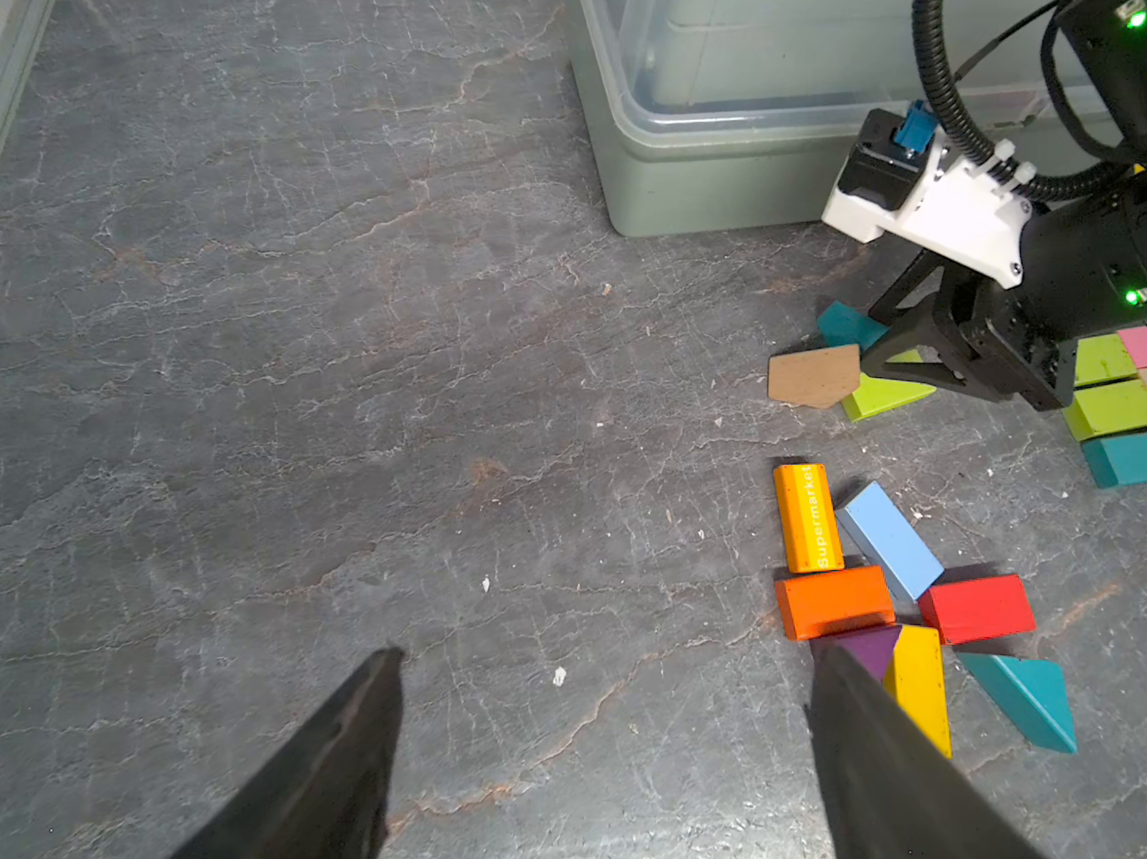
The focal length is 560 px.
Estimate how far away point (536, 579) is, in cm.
31.1
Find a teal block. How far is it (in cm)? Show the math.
Pixel: (1023, 687)
Edges: (1004, 712), (1059, 666)
Span in pixels = sqrt((1059 - 1004)^2 + (712 - 666)^2) = 72 px
True span ≈ 3.7 cm
Distance from the camera = focal length * true span / span in pixels = 560 * 3.7 / 72 = 28.8 cm
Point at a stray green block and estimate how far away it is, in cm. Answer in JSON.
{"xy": [1111, 409], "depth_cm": 38.2}
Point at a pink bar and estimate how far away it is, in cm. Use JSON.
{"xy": [1144, 360], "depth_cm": 40.1}
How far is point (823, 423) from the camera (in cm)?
36.6
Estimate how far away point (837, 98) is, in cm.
31.3
